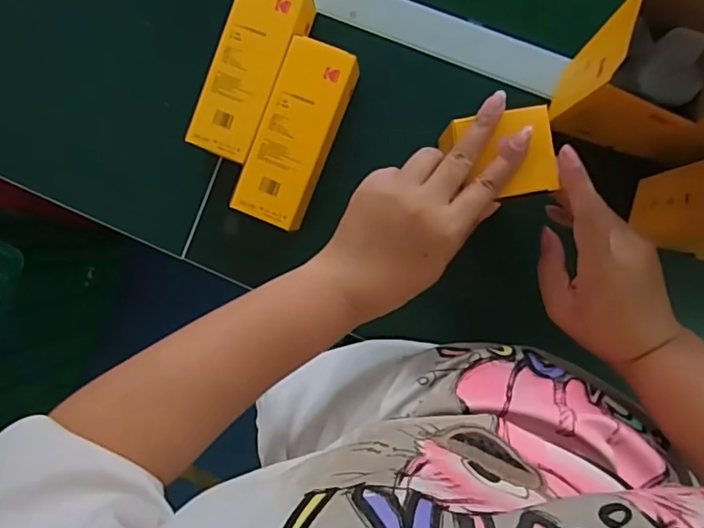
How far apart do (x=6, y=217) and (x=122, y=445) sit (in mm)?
965

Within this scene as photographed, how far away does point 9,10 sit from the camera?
0.724 m

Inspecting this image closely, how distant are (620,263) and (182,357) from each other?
0.965 feet

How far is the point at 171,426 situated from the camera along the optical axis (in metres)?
0.356

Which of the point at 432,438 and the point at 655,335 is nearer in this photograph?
the point at 432,438

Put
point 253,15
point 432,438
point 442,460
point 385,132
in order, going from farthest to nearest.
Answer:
point 385,132, point 253,15, point 432,438, point 442,460

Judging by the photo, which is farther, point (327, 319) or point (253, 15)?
point (253, 15)

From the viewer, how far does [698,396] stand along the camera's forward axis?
371 mm

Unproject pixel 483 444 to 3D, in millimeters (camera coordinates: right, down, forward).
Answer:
(70, 97, 299)

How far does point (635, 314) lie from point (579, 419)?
0.080 meters

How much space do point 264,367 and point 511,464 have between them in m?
0.173

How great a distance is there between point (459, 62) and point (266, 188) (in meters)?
0.239

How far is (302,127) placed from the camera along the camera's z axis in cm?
51.4

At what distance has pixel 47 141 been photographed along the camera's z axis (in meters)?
0.825

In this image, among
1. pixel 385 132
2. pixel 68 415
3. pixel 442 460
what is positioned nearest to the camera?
pixel 442 460

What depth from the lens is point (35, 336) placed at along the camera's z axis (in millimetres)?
1171

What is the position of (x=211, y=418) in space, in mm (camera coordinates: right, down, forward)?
(-96, 106, 369)

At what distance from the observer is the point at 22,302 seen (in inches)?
44.27

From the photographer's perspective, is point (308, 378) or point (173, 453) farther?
point (308, 378)

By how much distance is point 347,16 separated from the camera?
1.857 feet

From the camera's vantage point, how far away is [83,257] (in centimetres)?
124.8

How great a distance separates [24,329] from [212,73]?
904 mm

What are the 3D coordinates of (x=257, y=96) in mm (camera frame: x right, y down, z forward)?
(-91, -161, 520)
